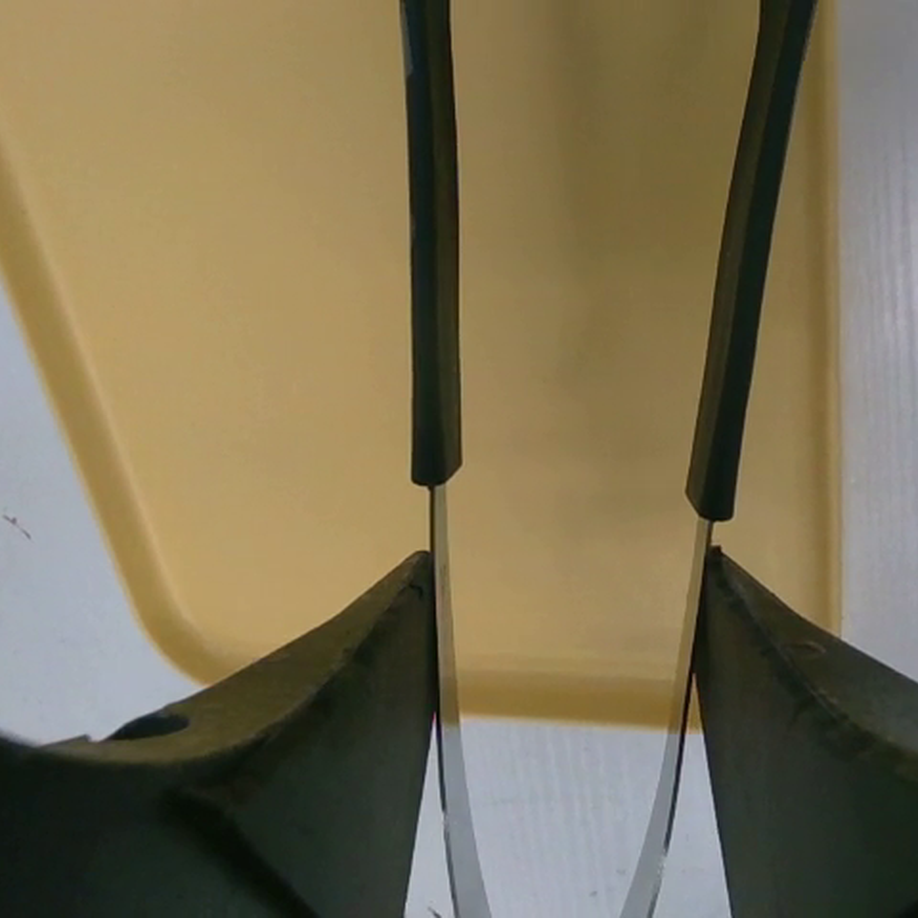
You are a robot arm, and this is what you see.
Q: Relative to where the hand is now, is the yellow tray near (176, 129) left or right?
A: Left.
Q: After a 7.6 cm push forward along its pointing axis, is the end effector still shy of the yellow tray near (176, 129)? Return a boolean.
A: True
